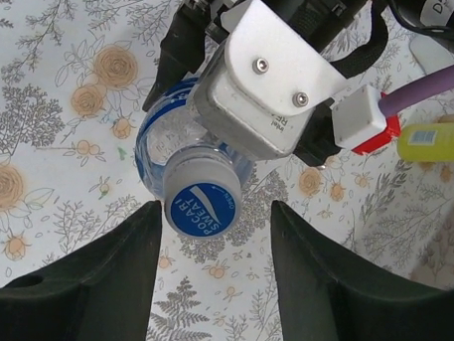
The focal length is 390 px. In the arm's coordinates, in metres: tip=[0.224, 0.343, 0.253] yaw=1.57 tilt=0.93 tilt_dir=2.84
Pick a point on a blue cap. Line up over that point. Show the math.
Blue cap: at (204, 199)
Going straight down, the gripper lands at: (215, 210)
Gap right in the picture ≈ -0.005 m
Gap up in the picture ≈ 0.005 m
Picture right, in the arm's axes = (cos(yaw), sin(yaw)) = (cos(1.57), sin(1.57)) = (0.001, 1.000)
Picture up, in the arm's axes = (-sin(yaw), cos(yaw)) = (-1.000, 0.001)
Move = gap right × picture right + gap up × picture up = -0.005 × (0.001, 1.000) + 0.005 × (-1.000, 0.001) = (-0.005, -0.005) m
Target = tip + move = (0.224, 0.343) + (-0.005, -0.005) = (0.219, 0.338) m
Length of the move = √((-0.005)² + (-0.005)²) = 0.007 m
Already lined up (within 0.02 m)? 0.007 < 0.02, so yes
